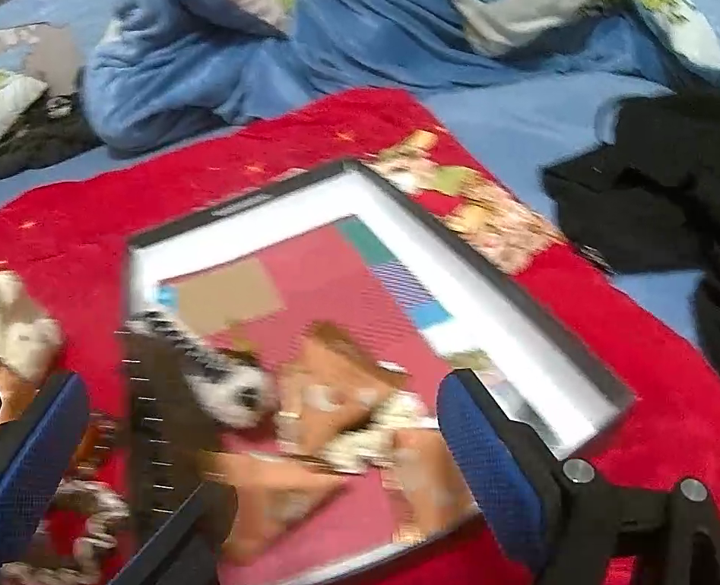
(1) distance from the point at (527, 320) to the point at (462, 334)?
Options: 4.0 centimetres | 1.9 centimetres | 0.9 centimetres
Solution: 4.0 centimetres
(2) Find the depth of the point at (119, 68).
Options: 66.7 centimetres | 96.0 centimetres
Solution: 66.7 centimetres
(3) the camera and the point at (537, 259) less than 13 centimetres apart?
Options: Yes | No
Solution: No
